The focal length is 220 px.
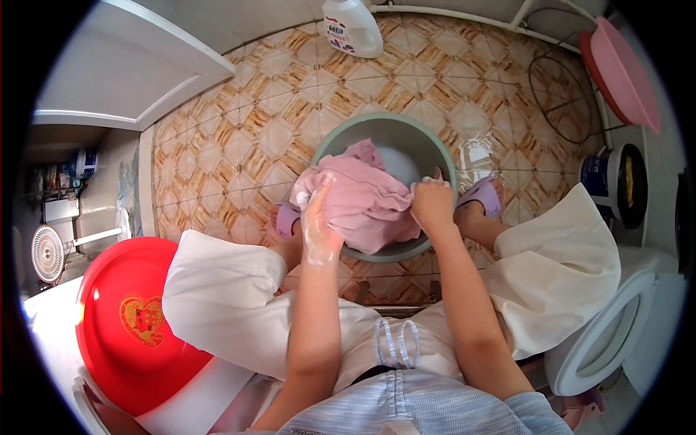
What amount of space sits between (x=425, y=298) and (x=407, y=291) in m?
0.06

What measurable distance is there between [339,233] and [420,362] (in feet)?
0.76

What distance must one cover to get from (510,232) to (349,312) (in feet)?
1.17

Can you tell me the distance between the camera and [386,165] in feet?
2.02

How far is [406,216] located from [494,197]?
0.28m

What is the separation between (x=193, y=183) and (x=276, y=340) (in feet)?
2.43

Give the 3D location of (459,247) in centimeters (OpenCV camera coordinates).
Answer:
(16.9, 3.6, 32.9)

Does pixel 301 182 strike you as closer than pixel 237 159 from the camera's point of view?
Yes

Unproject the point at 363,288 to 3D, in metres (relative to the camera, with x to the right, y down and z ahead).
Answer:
(0.028, 0.192, 0.654)

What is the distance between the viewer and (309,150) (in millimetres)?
627

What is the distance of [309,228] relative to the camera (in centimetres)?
31.6

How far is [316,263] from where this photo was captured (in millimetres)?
323

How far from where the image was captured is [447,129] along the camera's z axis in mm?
564

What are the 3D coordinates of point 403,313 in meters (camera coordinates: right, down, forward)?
(0.124, 0.224, 0.517)

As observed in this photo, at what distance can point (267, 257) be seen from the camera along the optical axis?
1.286ft

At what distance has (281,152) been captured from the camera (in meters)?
0.64

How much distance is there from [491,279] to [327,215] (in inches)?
12.29

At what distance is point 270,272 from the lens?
0.37 m

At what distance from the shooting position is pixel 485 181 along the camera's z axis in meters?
0.55
